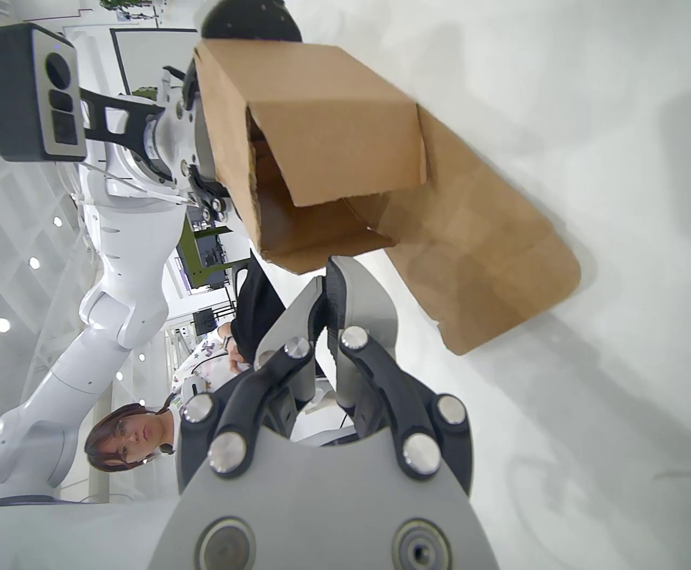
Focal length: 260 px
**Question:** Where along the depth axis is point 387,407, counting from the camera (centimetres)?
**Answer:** Looks like 6.6 cm.

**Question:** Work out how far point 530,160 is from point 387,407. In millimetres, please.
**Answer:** Just about 92 mm.

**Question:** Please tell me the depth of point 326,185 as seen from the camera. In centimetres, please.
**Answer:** Point 326,185 sits about 10.3 cm away.

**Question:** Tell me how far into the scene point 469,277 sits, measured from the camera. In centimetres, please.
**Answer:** Approximately 12.0 cm.

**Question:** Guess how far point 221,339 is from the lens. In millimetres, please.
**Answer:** 868 mm from the camera.

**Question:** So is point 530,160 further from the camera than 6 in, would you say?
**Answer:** No

